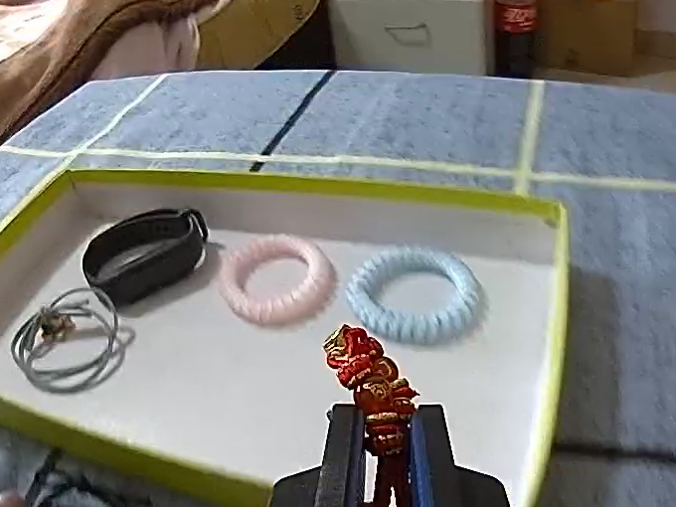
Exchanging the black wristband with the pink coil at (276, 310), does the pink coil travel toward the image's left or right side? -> left
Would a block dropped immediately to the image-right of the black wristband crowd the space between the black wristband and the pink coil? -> yes
